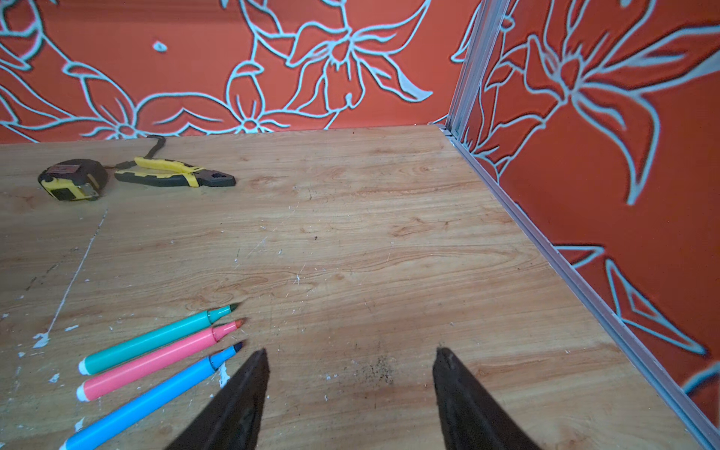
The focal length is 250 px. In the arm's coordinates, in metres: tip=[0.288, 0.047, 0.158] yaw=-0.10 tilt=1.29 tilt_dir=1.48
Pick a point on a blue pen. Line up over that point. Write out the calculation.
Blue pen: pixel (148, 396)
Going straight down, the gripper lands at: (350, 436)
Gap right in the picture ≈ -0.157 m
Gap up in the picture ≈ 0.020 m
Picture right, in the arm's axes = (cos(yaw), sin(yaw)) = (cos(-0.10), sin(-0.10)) = (0.995, -0.100)
Picture up, in the arm's axes = (-sin(yaw), cos(yaw)) = (0.100, 0.995)
Move = gap right · picture right + gap up · picture up = -0.157 · (0.995, -0.100) + 0.020 · (0.100, 0.995) = (-0.154, 0.036) m
Target = tip + move = (0.288, 0.047) + (-0.154, 0.036) = (0.134, 0.083) m
Distance to move = √((-0.154)² + 0.036²) = 0.158 m
Lined up before moving (within 0.02 m)? 0.158 ≥ 0.02, so no
